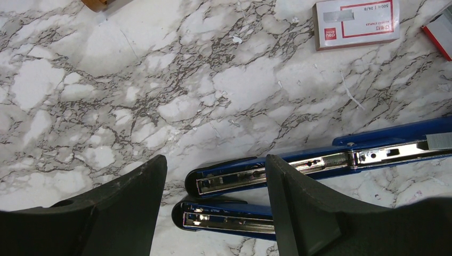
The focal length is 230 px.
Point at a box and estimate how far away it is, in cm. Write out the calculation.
Location: (353, 22)
Endpoints: (314, 26), (399, 17)
Apparent span = √((399 − 314)² + (26 − 17)²) = 85 px
Real span ≈ 7.0 cm
Depth = focal length × real span ÷ apparent span = 230 × 7.0 ÷ 85 = 18.9 cm
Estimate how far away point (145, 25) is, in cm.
21.6
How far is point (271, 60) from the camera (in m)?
0.212
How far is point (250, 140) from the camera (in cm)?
21.9
